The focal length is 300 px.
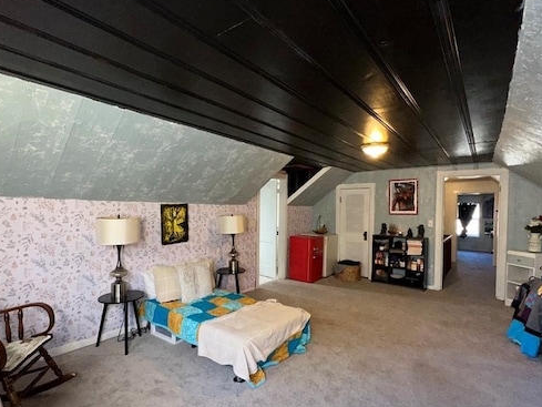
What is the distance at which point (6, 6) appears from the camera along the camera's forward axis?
3.97 feet

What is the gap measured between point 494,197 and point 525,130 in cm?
801

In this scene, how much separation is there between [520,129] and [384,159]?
2.21 m

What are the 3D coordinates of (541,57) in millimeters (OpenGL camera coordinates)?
(1259, 680, -1415)

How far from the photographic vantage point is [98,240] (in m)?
2.92

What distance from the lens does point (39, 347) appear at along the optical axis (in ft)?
7.23

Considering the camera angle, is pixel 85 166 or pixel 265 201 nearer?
pixel 85 166

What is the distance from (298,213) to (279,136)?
3337 millimetres

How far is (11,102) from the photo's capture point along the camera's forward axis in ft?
6.41

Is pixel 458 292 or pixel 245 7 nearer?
pixel 245 7

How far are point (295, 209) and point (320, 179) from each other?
0.92 m

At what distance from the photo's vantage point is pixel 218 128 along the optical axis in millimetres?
2895

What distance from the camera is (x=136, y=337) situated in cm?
325

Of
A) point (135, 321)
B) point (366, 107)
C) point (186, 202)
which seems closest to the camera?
point (366, 107)

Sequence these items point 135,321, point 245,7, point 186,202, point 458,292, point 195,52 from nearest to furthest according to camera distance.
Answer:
point 245,7, point 195,52, point 135,321, point 186,202, point 458,292

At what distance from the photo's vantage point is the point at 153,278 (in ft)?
10.8

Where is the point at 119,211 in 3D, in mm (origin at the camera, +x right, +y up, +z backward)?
(-1719, -92, -3338)

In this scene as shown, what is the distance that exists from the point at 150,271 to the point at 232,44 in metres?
2.70

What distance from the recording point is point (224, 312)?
3080mm

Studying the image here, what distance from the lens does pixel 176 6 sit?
1.24 metres

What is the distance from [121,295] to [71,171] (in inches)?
51.9

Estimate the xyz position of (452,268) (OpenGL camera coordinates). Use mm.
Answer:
(4458, -1615, -7247)

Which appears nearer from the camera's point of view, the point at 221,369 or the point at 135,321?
the point at 221,369
